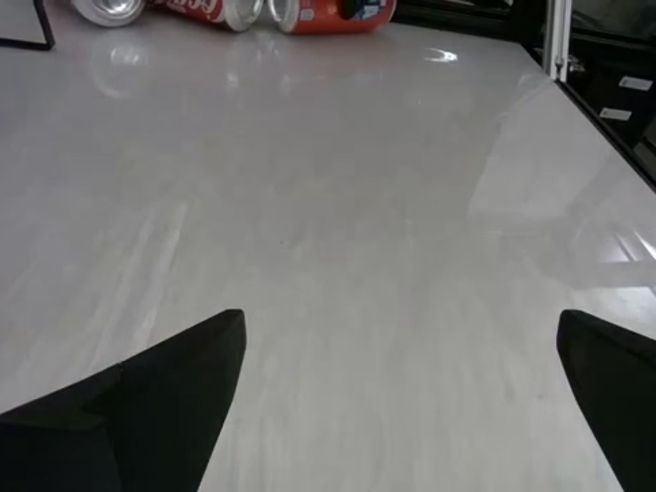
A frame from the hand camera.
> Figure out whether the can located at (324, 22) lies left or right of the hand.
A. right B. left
B
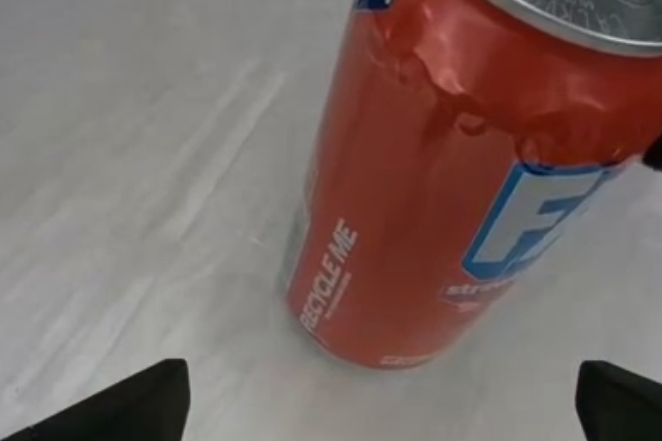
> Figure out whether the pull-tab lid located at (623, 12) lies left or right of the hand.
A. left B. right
B
